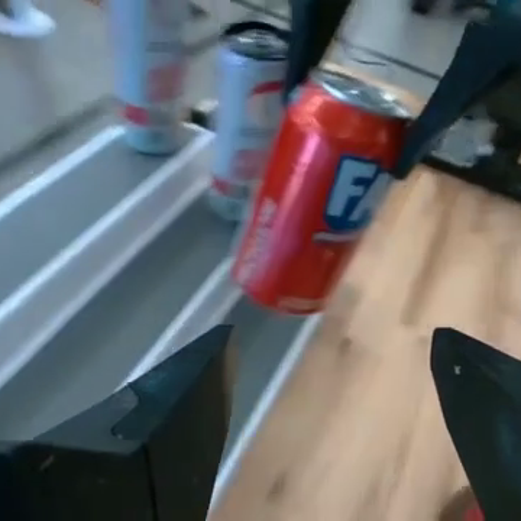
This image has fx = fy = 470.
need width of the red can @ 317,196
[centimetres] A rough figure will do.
6 cm
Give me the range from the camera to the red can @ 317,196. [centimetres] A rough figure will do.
22 cm
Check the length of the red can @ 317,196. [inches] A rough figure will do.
5 in
